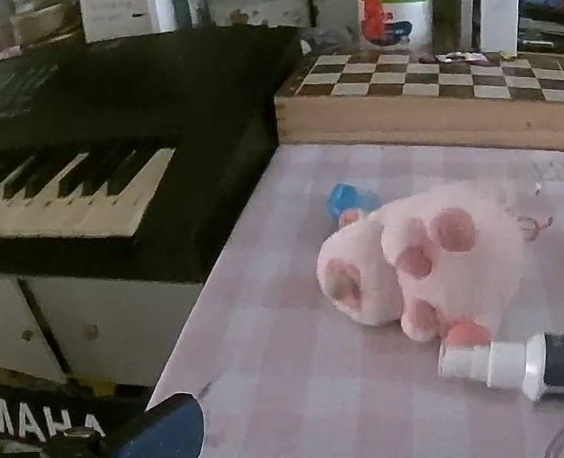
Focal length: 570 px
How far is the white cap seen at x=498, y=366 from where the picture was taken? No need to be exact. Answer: 10 inches
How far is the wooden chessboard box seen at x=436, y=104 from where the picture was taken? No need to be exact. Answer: 18 inches
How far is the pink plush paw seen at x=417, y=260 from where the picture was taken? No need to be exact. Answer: 11 inches
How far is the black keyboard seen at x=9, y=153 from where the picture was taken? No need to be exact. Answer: 22 inches
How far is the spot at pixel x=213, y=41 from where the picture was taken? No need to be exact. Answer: 24 inches
